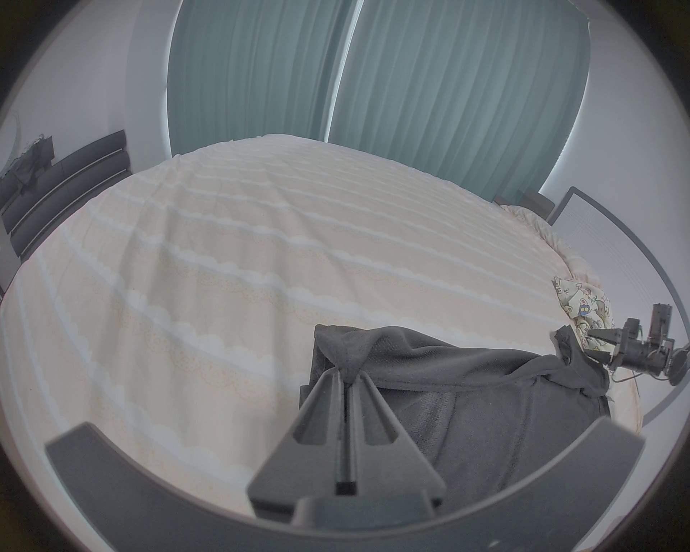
Does point [410, 313] fall at a range of less than 8 centimeters from the camera? Reply YES or NO. -> NO.
Does point [351, 259] fall at a range of less than 40 centimeters from the camera? Reply YES or NO. -> YES.
Does point [244, 376] fall at a range of less than 20 centimeters from the camera? Reply YES or NO. -> YES.
Does point [309, 290] fall at a range of less than 30 centimeters from the camera? Reply YES or NO. -> YES.
Does point [287, 175] fall at a range of less than 60 centimeters from the camera? Reply YES or NO. -> YES.
Does point [216, 179] fall at a range of less than 50 centimeters from the camera? Reply YES or NO. -> YES.
Is point [358, 118] more than 190 centimeters from where the picture was taken? Reply YES or NO. -> NO.
Give an estimate of the distance between point [287, 175] and point [410, 313]. In cm, please. -> About 39.2 centimeters.
